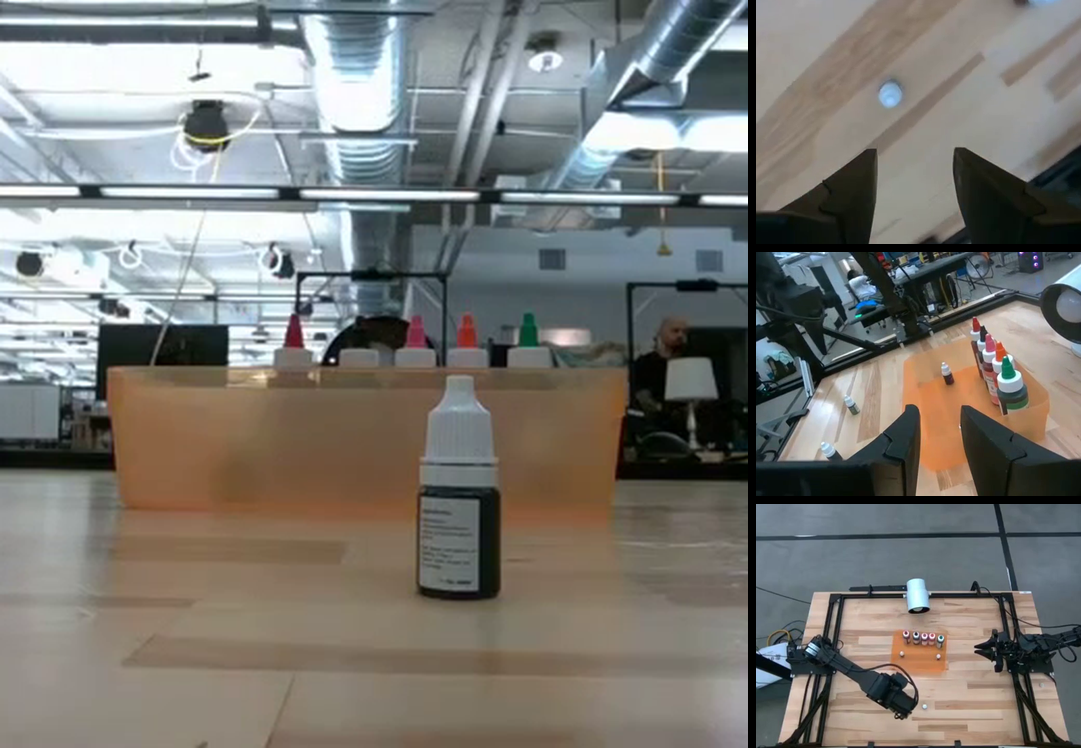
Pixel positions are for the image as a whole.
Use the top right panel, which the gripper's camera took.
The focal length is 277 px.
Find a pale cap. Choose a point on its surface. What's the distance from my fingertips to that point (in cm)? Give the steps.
Where the fingertips would meet: at (917, 161), depth ≈ 11.0 cm
Pale cap: at (889, 92), depth ≈ 23.8 cm
Ahead = object depth - fingertip depth = 23.8 - 11.0 = 12.8 cm
Right of the fingertips ≈ -1.3 cm
Down from the fingertips ≈ -3.7 cm
Distance = √(ahead² + right² + down²) = √(12.8² + (-1.3)² + (-3.7)²) = 13.4 cm
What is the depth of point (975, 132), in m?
0.271
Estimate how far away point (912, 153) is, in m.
0.278
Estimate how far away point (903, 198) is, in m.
0.296
